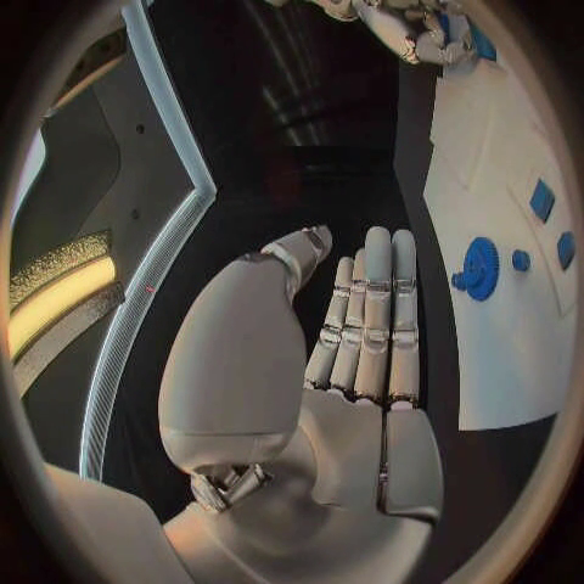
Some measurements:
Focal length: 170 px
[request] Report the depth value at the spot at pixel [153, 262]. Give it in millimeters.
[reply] 989
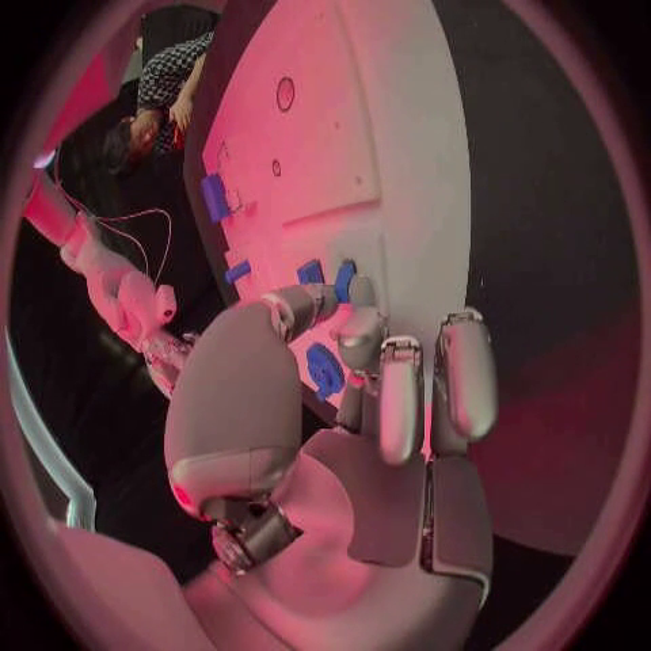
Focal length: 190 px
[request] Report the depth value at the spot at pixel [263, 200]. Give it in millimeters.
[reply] 170
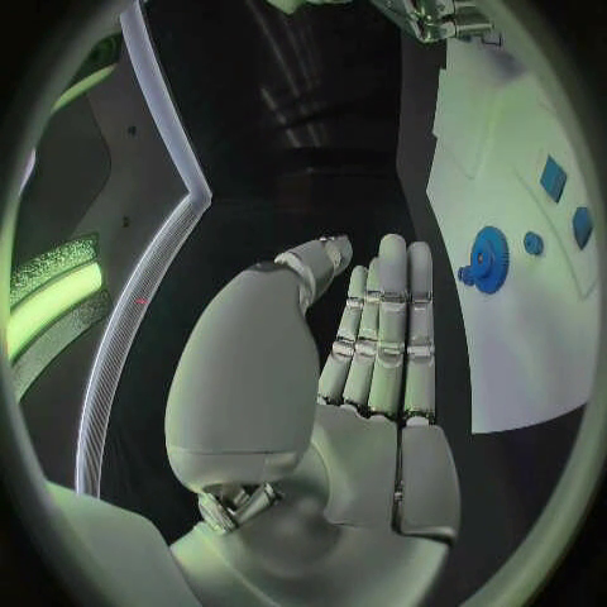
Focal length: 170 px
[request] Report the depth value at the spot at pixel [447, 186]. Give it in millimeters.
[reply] 213
